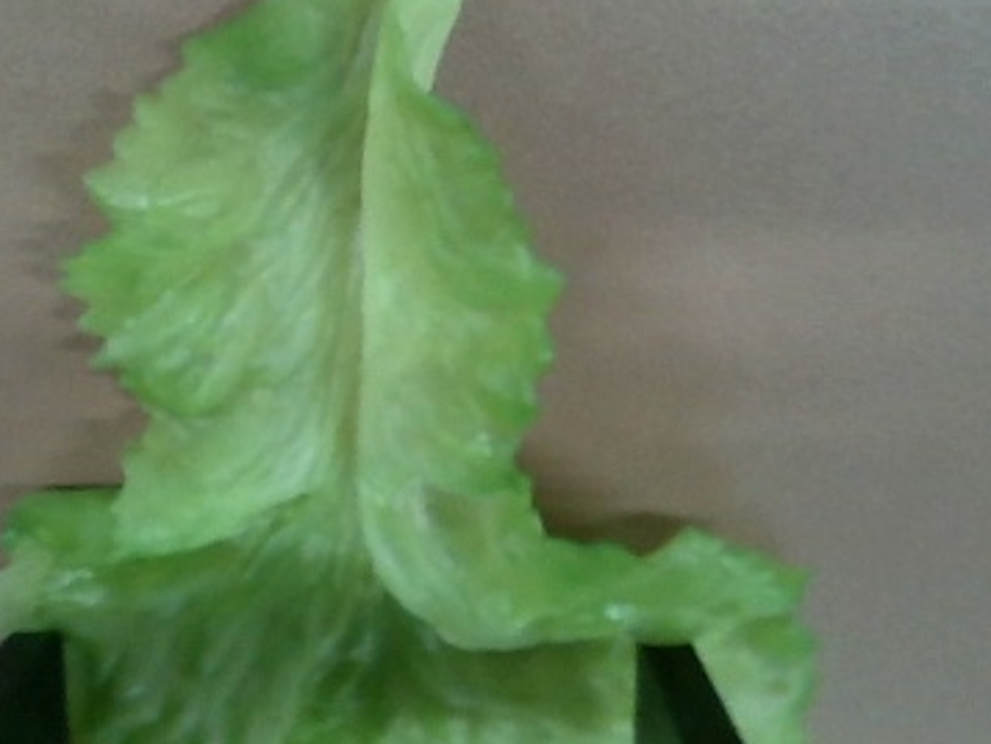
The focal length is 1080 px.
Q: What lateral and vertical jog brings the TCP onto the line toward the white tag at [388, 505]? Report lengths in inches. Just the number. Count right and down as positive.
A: Not in frame.
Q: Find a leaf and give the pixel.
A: [317, 387]
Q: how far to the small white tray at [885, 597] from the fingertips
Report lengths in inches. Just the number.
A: Not found.
